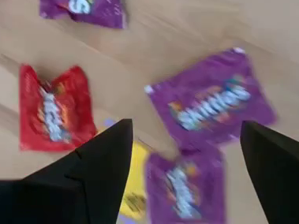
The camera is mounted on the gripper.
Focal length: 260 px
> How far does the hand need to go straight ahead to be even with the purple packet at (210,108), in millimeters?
83 millimeters
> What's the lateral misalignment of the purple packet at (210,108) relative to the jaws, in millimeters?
right: 26 millimeters
